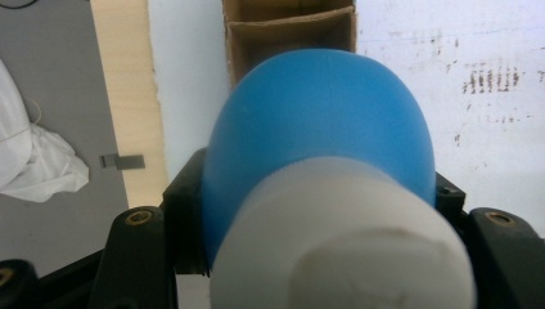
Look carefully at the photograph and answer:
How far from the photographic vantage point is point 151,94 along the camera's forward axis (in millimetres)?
407

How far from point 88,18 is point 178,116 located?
92.0 centimetres

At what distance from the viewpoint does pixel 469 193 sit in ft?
1.33

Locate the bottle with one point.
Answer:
(321, 129)

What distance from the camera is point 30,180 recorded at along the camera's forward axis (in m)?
1.10

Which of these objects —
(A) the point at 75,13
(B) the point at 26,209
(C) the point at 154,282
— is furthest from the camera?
(B) the point at 26,209

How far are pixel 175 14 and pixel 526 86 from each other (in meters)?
0.48

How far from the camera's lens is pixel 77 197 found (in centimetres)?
116.4

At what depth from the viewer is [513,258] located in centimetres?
6.8

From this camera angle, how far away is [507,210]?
41.1 cm

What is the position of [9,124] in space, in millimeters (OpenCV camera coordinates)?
(-995, -116, 1047)

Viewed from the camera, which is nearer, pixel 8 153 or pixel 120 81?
pixel 120 81

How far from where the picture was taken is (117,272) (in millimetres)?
66

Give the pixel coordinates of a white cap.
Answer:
[341, 237]

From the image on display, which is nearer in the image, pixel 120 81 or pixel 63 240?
pixel 120 81

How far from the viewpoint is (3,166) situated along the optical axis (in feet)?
3.51

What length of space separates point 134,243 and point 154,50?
0.37m

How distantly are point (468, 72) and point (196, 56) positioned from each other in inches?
14.46

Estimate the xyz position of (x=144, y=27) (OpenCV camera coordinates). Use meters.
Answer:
(-0.177, -0.176, 0.384)
